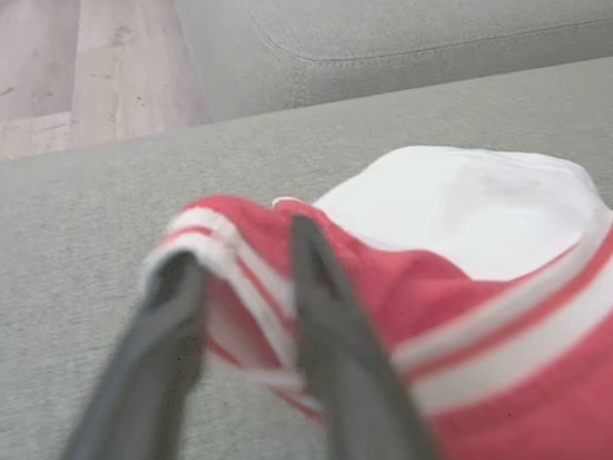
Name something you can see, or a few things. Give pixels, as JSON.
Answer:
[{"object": "striped hem", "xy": [250, 291]}]

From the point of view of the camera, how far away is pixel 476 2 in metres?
0.542

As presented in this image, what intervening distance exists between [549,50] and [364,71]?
19.0cm

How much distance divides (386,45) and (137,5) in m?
1.291

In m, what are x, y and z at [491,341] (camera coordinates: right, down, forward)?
(0.039, 0.023, 0.121)

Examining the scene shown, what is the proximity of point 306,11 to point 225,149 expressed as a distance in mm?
292

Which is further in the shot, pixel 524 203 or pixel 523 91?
pixel 523 91

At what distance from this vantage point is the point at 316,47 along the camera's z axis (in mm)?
507

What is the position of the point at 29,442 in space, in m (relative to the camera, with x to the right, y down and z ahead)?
(-0.092, 0.071, 0.176)

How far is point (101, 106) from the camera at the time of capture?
43.64 inches

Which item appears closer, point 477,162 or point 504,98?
point 477,162

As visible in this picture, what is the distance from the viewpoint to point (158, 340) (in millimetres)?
74

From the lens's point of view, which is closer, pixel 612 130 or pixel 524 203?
pixel 524 203

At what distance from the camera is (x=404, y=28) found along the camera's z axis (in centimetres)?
51.4

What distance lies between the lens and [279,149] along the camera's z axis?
311mm

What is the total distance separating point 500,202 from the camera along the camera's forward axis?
0.237 m

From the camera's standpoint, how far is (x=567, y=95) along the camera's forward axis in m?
0.351
